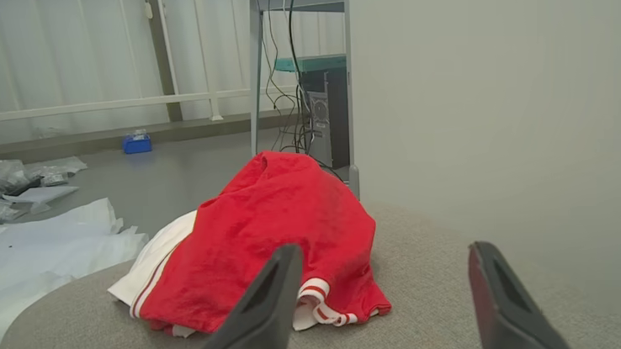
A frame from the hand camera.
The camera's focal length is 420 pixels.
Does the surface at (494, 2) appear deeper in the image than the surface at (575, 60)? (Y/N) Y
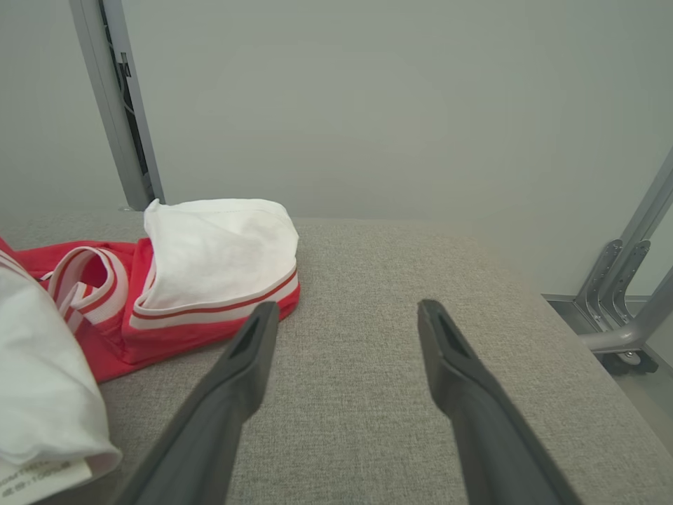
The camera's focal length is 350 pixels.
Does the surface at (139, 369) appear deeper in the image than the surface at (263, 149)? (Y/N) N
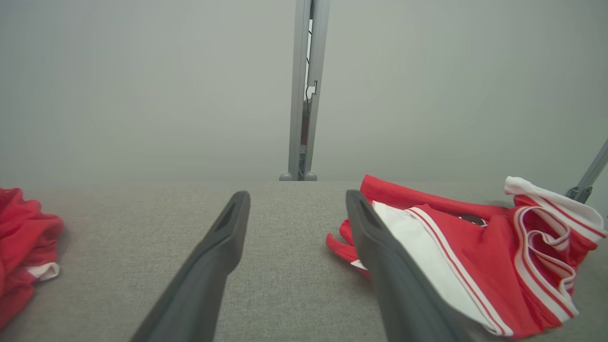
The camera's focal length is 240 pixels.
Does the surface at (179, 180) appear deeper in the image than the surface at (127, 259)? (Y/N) Y
